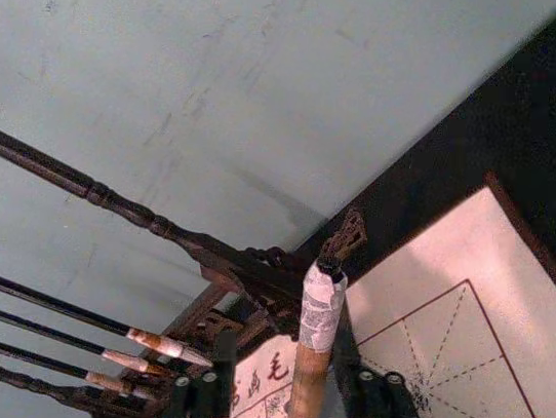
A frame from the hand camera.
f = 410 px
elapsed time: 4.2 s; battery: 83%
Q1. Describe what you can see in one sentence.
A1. My gripper is around an upright brown stick with a patterned paper-like wrap, beside a dark rack of hanging brushes and a sheet marked with a red square and dashed lines, with a grey wall behind.

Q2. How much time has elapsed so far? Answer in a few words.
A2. 4.2 seconds

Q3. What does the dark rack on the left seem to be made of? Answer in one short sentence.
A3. It seems to be made of dark carved wood.

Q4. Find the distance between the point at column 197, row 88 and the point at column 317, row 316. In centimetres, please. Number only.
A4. 23.5

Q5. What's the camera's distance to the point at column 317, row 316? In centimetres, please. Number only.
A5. 14.5

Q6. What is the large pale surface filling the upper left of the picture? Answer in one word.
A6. Wall

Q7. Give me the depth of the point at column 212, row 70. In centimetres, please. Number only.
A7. 31.2

